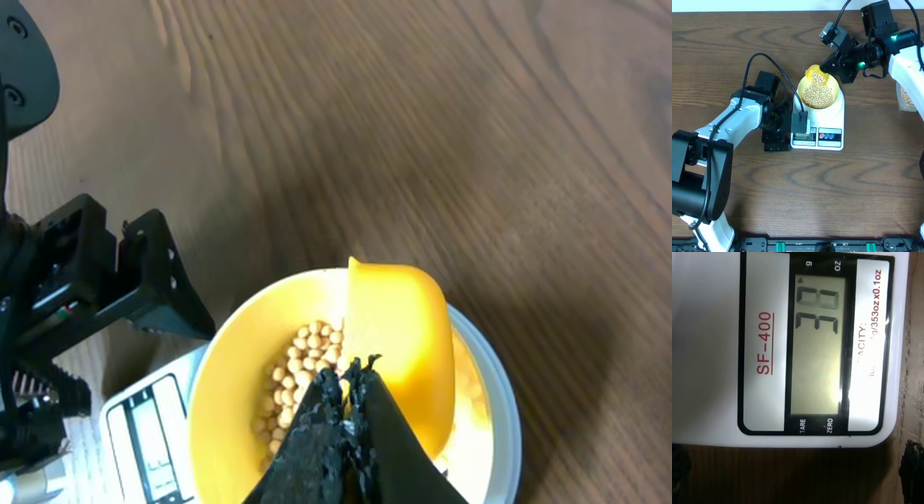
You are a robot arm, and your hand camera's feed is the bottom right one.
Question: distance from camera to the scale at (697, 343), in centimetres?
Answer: Around 8.4 cm.

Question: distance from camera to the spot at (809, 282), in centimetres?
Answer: Around 8.4 cm.

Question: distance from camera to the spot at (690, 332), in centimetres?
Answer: Around 8.3 cm.

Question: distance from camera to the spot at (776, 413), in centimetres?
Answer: Around 8.7 cm.

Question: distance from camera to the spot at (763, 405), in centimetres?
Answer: Around 8.7 cm.

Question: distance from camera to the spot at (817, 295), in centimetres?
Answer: Around 8.5 cm.

